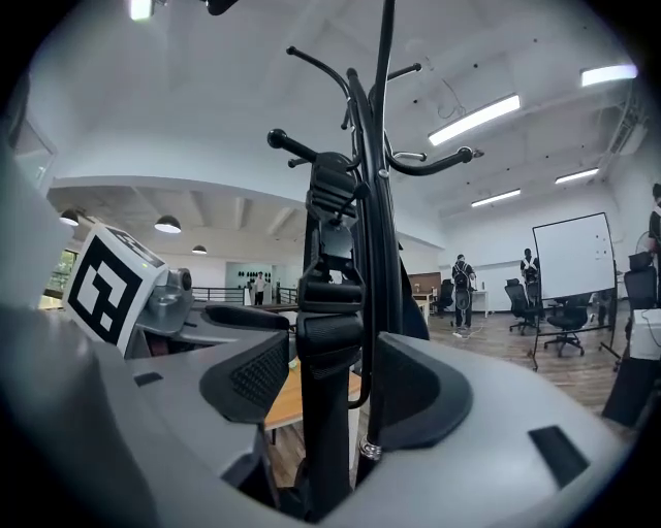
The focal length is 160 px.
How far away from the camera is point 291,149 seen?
147 mm

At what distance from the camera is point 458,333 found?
2.551m

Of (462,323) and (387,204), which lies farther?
(462,323)

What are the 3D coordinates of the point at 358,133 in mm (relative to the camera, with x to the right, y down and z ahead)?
(38, -177, 180)

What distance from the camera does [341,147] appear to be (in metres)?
2.236

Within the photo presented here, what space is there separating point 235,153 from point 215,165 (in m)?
0.277

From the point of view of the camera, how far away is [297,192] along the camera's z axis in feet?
5.584

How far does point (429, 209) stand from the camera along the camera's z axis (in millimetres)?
3866

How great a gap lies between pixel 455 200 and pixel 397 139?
2.618 m

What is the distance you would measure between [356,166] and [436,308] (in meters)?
5.513

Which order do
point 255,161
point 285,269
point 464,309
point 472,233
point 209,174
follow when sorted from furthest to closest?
point 285,269, point 472,233, point 464,309, point 255,161, point 209,174

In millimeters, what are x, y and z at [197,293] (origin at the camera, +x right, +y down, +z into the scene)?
(-4641, 1146, 4366)

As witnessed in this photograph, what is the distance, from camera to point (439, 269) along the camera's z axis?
14.271ft

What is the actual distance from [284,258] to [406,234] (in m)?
4.434

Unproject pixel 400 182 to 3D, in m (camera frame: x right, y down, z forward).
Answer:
(1.518, -1.744, 3.088)

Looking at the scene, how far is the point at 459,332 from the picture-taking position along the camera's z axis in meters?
2.594

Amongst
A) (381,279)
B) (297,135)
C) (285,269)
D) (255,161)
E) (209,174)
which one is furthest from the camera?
(285,269)

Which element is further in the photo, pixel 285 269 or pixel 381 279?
pixel 285 269

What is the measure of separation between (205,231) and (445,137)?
632.7 cm

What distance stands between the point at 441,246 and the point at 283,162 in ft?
15.024

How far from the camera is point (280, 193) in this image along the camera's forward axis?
1583 mm

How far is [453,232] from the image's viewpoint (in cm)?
392.5

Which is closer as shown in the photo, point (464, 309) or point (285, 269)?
point (464, 309)
